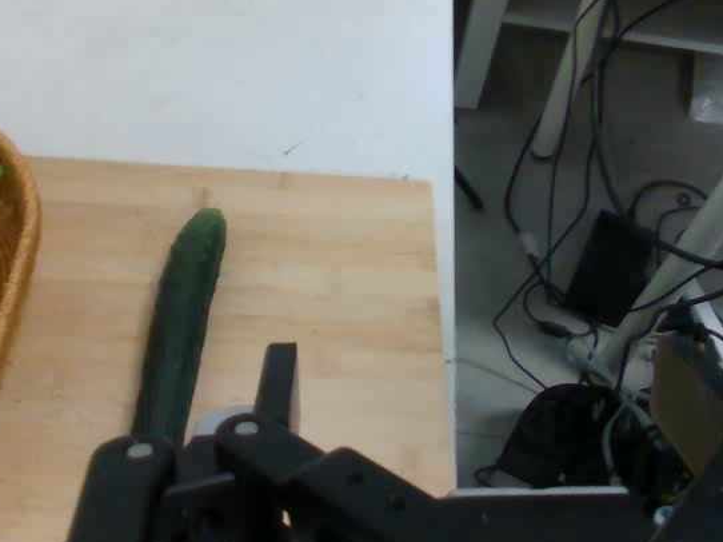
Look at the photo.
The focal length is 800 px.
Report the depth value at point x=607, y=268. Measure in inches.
55.4

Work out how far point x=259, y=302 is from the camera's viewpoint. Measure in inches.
23.8

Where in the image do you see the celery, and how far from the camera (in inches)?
not in frame

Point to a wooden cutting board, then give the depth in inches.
x=328, y=299, 24.1 in

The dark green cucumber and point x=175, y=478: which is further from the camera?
dark green cucumber

